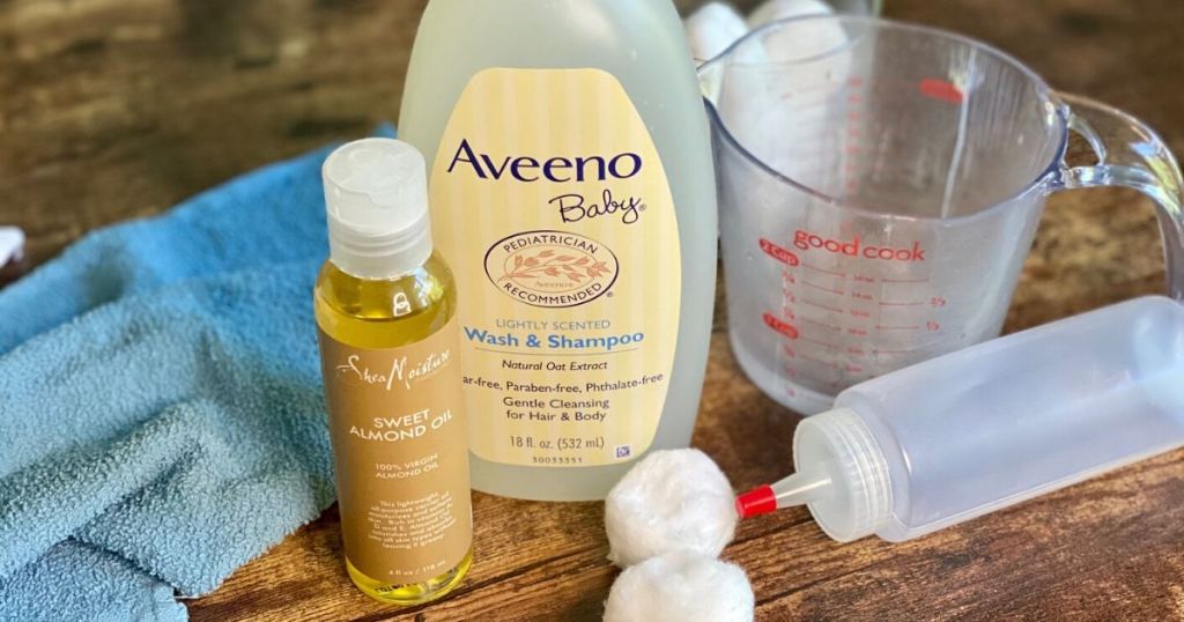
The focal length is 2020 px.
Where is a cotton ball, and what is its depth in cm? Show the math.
Position in the image: (681, 591)
Opposite edges: (608, 593), (750, 589)
Apparent size = √((750 − 608)² + (593 − 589)²) = 142 px
True size ≈ 4.1 cm
Depth = focal length × true size / apparent size = 2020 × 4.1 / 142 = 58.3 cm
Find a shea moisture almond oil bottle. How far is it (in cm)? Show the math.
Position in the image: (393, 380)
Opposite edges: (372, 142), (411, 605)
Apparent size = √((411 − 372)² + (605 − 142)²) = 465 px
True size ≈ 12.9 cm
Depth = focal length × true size / apparent size = 2020 × 12.9 / 465 = 56.0 cm
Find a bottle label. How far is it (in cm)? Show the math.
Position in the image: (559, 268)
Opposite edges: (534, 68), (581, 464)
Apparent size = √((581 − 534)² + (464 − 68)²) = 399 px
True size ≈ 11.8 cm
Depth = focal length × true size / apparent size = 2020 × 11.8 / 399 = 59.7 cm
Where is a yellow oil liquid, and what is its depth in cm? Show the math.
Position in the image: (390, 331)
Opposite edges: (383, 281), (411, 604)
Apparent size = √((411 − 383)² + (604 − 281)²) = 324 px
True size ≈ 8.9 cm
Depth = focal length × true size / apparent size = 2020 × 8.9 / 324 = 55.5 cm
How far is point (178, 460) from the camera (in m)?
0.63
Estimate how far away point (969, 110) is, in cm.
71.7
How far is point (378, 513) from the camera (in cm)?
58.9
